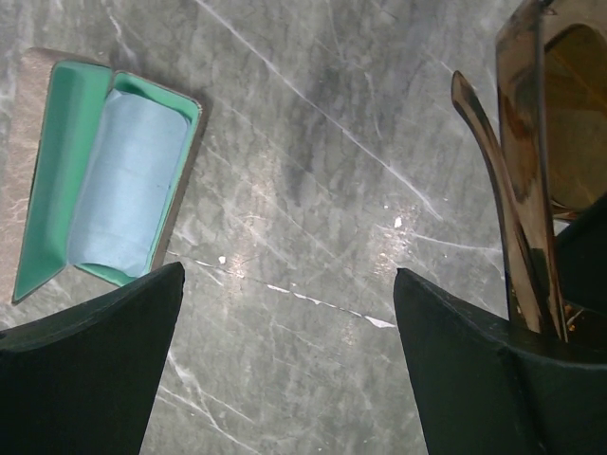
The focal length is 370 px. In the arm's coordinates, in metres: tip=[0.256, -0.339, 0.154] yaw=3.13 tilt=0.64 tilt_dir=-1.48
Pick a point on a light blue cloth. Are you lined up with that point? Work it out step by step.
Light blue cloth: at (137, 149)
Going straight down, the gripper lands at: (310, 208)
Error right in the image ≈ -0.128 m
Error up in the image ≈ 0.044 m
Image right, in the arm's axes = (cos(yaw), sin(yaw)) = (cos(3.13), sin(3.13)) = (-1.000, 0.012)
Image up, in the arm's axes = (-sin(yaw), cos(yaw)) = (-0.012, -1.000)
Move = error right · image right + error up · image up = -0.128 · (-1.000, 0.012) + 0.044 · (-0.012, -1.000) = (0.127, -0.046) m
Target = tip + move = (0.256, -0.339) + (0.127, -0.046) = (0.383, -0.385) m
Length of the move = √(0.127² + (-0.046)²) = 0.135 m
Lined up (within 0.02 m)? 0.135 ≥ 0.02, so no
